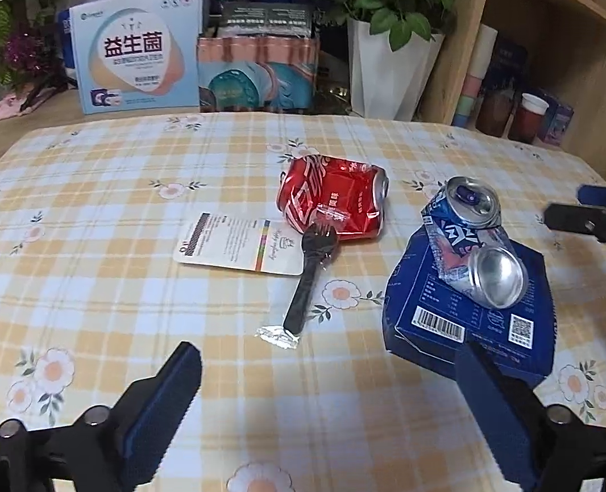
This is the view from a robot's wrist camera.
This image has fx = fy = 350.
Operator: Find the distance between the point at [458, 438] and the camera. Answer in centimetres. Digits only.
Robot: 19.8
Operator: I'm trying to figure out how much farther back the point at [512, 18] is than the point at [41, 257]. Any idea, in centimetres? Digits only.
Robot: 39.9
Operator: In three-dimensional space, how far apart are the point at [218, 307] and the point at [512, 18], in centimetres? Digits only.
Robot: 101.3
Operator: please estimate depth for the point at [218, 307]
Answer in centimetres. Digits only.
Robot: 26.7
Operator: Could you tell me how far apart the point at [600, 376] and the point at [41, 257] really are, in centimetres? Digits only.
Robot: 56.1
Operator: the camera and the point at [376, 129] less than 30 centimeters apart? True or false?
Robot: False.
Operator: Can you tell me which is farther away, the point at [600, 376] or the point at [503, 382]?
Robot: point at [600, 376]
